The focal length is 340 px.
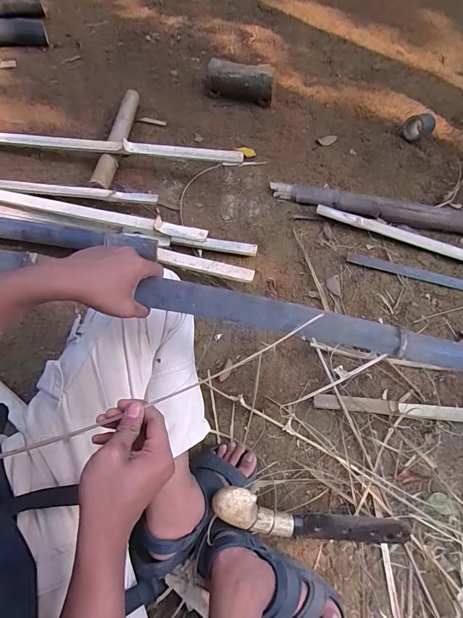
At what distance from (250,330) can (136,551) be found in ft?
1.681

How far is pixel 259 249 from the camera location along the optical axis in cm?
103.0

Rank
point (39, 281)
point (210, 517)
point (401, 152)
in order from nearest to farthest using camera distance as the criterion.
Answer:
point (39, 281)
point (210, 517)
point (401, 152)

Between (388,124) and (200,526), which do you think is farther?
(388,124)

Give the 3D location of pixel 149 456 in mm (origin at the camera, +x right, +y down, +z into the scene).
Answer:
(-77, 141, 320)

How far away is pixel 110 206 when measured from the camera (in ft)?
3.530

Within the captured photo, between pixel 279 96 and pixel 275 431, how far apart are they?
1485 mm

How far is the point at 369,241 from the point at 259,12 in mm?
1985

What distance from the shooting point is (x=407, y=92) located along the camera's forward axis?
5.504 feet

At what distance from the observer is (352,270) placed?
0.999 m

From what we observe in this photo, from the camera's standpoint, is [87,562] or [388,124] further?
[388,124]

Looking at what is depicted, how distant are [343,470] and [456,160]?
53.76 inches

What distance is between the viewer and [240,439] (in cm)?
71.8

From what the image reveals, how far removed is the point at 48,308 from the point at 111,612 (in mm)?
724

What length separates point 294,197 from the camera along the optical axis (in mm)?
1166

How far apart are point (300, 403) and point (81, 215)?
78.8 cm

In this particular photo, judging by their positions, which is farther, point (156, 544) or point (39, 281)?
point (156, 544)

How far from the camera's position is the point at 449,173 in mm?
1326

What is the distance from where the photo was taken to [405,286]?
965mm

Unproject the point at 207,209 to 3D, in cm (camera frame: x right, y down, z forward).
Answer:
(-7.5, -32.8, 113.5)

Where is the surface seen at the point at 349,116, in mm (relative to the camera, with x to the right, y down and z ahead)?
(547, -881, 1555)

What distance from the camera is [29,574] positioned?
322 mm

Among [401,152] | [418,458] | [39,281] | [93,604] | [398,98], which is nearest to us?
[93,604]
